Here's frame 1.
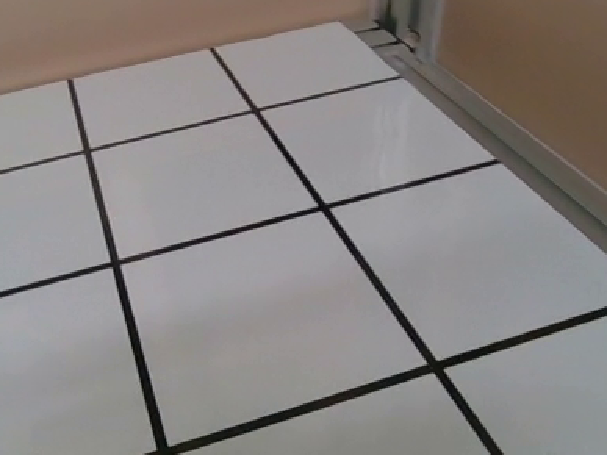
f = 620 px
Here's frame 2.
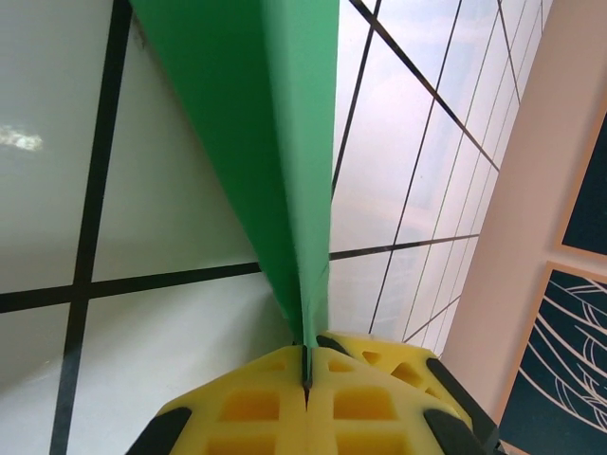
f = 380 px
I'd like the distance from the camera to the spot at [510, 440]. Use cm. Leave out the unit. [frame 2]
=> 63.2
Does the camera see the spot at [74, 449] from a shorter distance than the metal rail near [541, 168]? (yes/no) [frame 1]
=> yes
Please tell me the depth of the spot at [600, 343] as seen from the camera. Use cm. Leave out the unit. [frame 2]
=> 56.7
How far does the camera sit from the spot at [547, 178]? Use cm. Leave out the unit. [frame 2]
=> 59.1
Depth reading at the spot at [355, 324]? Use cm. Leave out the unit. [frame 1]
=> 24.3
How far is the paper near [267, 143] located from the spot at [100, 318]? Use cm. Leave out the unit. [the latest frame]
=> 6.1
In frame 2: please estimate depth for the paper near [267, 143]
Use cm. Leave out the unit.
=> 10.3
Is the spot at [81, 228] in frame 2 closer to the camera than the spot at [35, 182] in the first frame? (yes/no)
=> yes
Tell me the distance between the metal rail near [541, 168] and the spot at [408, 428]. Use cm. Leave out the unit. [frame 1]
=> 20.1
